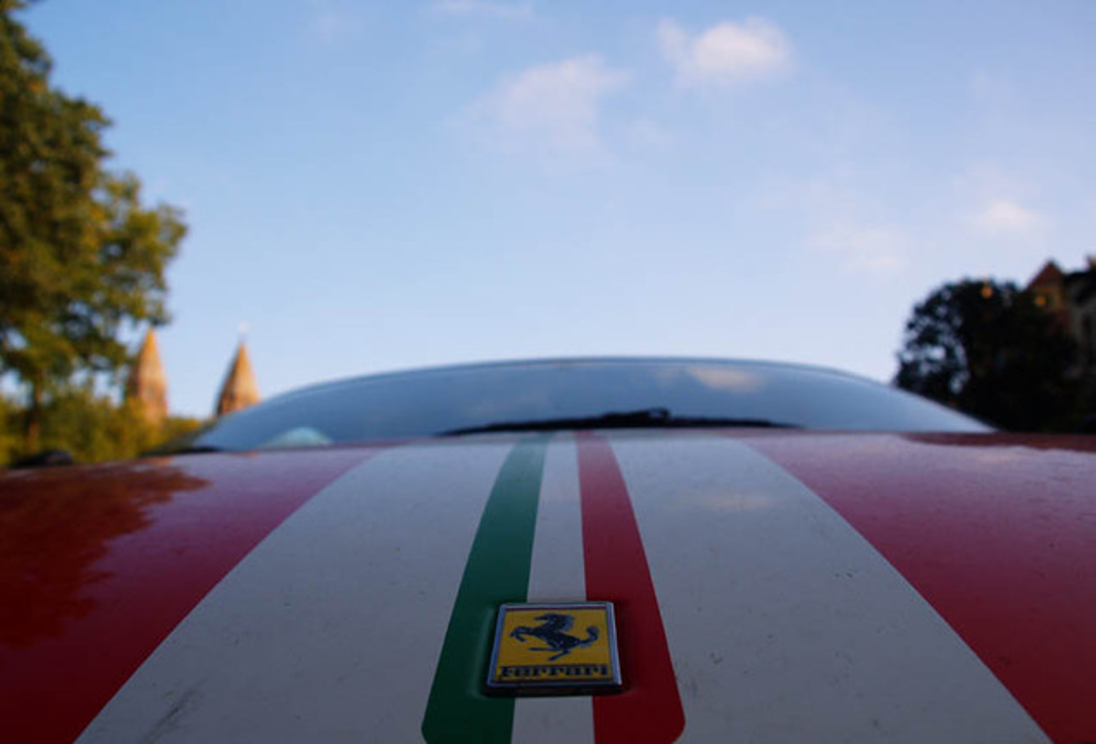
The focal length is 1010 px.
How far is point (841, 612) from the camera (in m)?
0.90
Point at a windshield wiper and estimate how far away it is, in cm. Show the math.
Pixel: (621, 422)
Endpoints: (442, 433), (797, 426)
Size in the image = sqrt((797 - 442)**2 + (433 - 426)**2) = 355 px
Actual size ~ 56.1 cm
Distance = focal length * actual size / size in the image = 1010 * 56.1 / 355 = 159.6 cm
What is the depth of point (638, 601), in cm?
91.7
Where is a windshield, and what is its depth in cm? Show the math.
Pixel: (574, 402)
Endpoints: (174, 450), (974, 422)
Size in the image = sqrt((974 - 174)**2 + (450 - 422)**2) = 800 px
Actual size ~ 134.2 cm
Distance = focal length * actual size / size in the image = 1010 * 134.2 / 800 = 169.4 cm
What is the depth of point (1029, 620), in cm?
87.8
